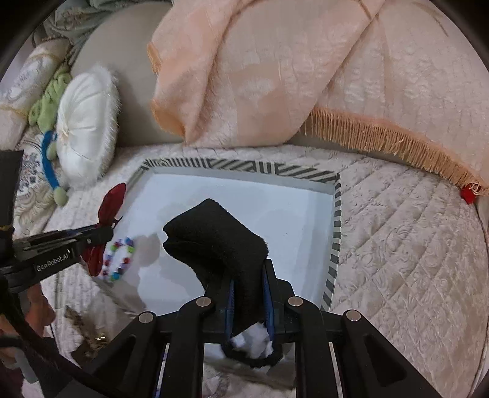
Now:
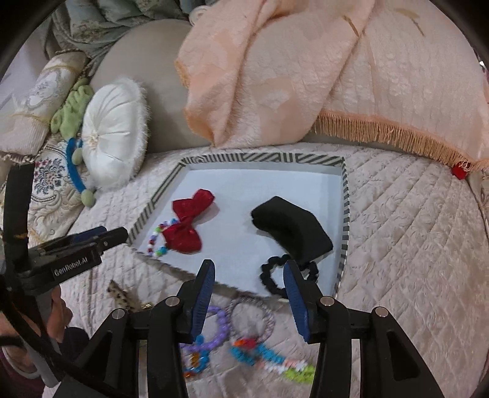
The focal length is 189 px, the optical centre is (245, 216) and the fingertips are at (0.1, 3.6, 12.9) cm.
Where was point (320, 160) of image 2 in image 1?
[307, 174]
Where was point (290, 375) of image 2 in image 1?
out of view
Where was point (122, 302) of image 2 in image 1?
[81, 326]
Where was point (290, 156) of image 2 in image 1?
[268, 166]
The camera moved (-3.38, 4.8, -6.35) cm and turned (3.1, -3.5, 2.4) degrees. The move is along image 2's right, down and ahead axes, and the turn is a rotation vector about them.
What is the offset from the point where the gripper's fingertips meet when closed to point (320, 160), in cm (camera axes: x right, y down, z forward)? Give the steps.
Match in image 1: (307, 174)
Lens distortion: too large to triangulate
Depth by eye ≈ 28.1 cm
Right of the camera ≈ 12.2 cm
Down from the camera ≈ -9.2 cm
From the fingertips = (right, down, depth) − fingertips = (12.2, -9.2, 28.1) − (0.1, 3.6, 12.9) = (12.1, -12.8, 15.2) cm
Between the fingers? no
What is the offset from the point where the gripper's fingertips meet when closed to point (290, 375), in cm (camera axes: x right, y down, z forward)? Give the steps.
Match in image 1: out of view, so can't triangulate
Depth by eye ≈ 13.4 cm
Right of the camera ≈ 4.4 cm
Down from the camera ≈ 15.6 cm
From the fingertips = (right, down, depth) − fingertips = (4.4, 15.6, 13.4) − (0.1, 3.6, 12.9) = (4.3, 12.0, 0.5) cm
Between the fingers? no
